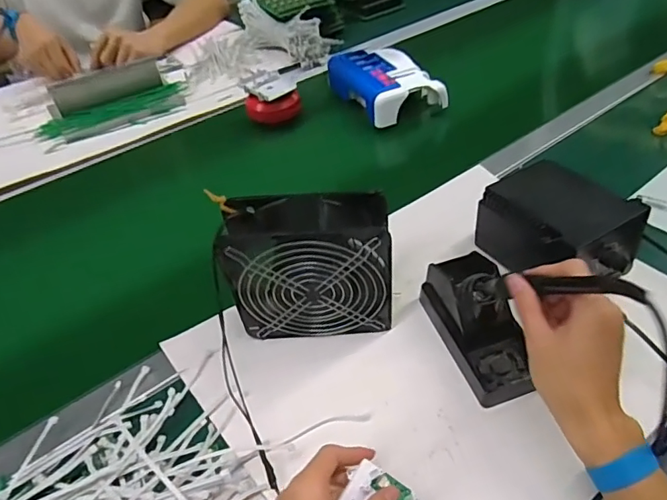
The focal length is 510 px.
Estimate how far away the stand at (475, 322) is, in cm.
50.0
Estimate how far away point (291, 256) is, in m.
0.47
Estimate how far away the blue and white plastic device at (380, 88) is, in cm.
84.7
